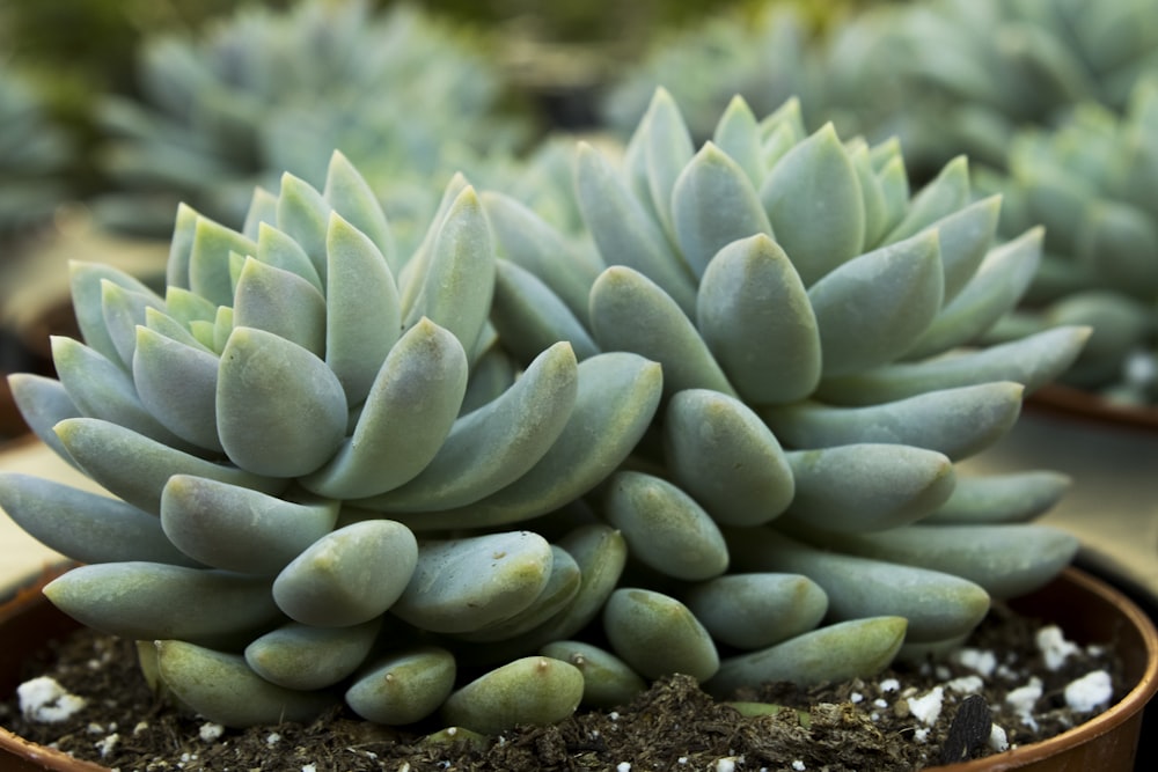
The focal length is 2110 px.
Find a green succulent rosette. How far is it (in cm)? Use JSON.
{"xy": [805, 390], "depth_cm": 29.1}
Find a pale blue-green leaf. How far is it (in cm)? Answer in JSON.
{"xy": [965, 368], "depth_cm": 30.0}
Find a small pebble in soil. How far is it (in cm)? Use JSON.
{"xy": [48, 700], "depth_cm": 29.1}
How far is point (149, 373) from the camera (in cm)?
26.3
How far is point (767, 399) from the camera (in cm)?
29.4
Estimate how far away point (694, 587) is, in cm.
28.7
